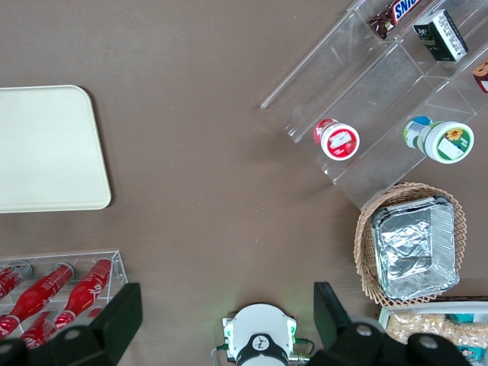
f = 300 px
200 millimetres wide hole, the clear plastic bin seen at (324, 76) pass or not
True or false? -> True.
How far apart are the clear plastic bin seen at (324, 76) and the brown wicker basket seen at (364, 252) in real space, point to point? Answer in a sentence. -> That's roughly 377 millimetres.
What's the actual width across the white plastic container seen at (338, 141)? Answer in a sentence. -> It's about 49 millimetres across.
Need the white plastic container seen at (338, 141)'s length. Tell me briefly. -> 75 millimetres, roughly.
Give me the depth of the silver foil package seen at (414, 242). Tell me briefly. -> Estimated at 604 millimetres.
